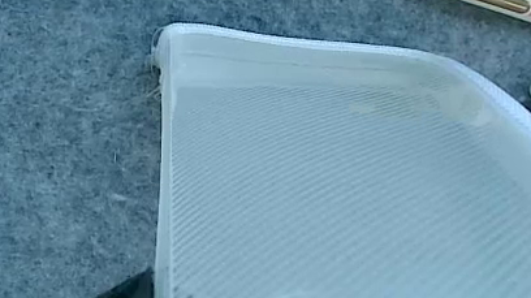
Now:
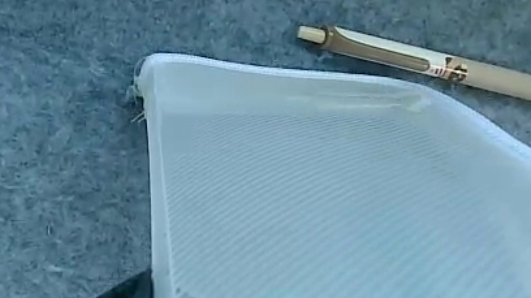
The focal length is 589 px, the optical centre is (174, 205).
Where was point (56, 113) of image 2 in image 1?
[132, 36]
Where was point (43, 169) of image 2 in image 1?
[114, 93]
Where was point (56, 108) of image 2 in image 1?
[133, 31]
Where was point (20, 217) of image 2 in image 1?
[86, 142]
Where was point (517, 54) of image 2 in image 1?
out of view
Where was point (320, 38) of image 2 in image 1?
out of view
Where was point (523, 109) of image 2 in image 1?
out of view
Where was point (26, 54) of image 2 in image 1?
out of view
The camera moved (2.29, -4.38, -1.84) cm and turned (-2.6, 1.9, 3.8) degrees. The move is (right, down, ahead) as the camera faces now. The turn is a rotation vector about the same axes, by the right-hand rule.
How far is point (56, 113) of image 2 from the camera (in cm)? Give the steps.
In image 1: (132, 36)
Lens distortion: small
With the camera's turn undone = (132, 36) rotated by (2.6, -1.9, -3.8) degrees = (99, 10)
Shift in y = 10 - 113 = -103 px
Pixels from centre = 10 - 205 = -195 px
Depth = (focal length · move down - pixels from centre · move ahead) / shift = (589 · (-4.38) - (-195) · (-1.84)) / (-103) = (-2579.82 - 358.8) / (-103) = -2938.62 / (-103) = 28.5 cm
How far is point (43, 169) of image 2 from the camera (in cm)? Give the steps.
In image 1: (114, 93)
Lens distortion: small
With the camera's turn undone = (114, 93) rotated by (2.6, -1.9, -3.8) degrees = (85, 69)
Shift in y = 69 - 169 = -100 px
Pixels from centre = 69 - 205 = -136 px
Depth = (focal length · move down - pixels from centre · move ahead) / shift = (589 · (-4.38) - (-136) · (-1.84)) / (-100) = (-2579.82 - 250.24) / (-100) = -2830.06 / (-100) = 28.3 cm
